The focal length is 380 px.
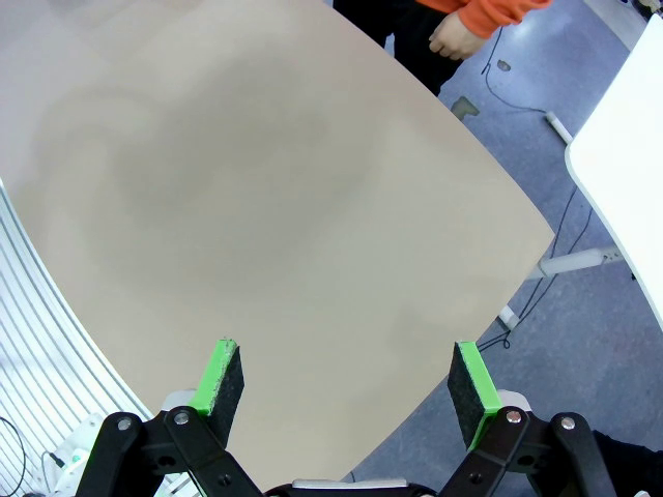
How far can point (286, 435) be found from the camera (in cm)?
43.0

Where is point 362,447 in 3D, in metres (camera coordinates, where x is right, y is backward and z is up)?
(0.038, -0.440, -0.246)

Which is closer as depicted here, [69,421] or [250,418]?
[250,418]

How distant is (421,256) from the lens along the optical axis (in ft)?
1.604

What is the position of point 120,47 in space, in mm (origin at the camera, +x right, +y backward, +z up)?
(-347, -479, 344)

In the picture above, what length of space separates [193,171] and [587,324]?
1802 mm

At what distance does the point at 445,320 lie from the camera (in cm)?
48.1

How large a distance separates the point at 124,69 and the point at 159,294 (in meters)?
0.359

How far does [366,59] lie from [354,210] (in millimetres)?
251

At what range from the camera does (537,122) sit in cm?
162.5

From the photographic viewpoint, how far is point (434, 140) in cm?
51.9

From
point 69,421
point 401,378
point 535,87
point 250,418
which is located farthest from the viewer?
point 535,87

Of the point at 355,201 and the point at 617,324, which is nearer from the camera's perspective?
the point at 355,201

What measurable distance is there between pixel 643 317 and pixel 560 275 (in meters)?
0.730

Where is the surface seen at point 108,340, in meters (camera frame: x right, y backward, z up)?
(-0.289, -0.417, -0.108)

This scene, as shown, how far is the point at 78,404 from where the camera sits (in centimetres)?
51.9

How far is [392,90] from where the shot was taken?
52.3 cm

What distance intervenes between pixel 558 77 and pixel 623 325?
142.7 cm

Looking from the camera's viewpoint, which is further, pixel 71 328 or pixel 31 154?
pixel 71 328

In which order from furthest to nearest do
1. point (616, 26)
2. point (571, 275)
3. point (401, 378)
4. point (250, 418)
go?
point (616, 26) → point (571, 275) → point (401, 378) → point (250, 418)

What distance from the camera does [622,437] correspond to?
1438 mm

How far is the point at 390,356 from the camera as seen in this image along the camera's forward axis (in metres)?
0.463

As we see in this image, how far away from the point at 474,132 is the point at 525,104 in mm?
410
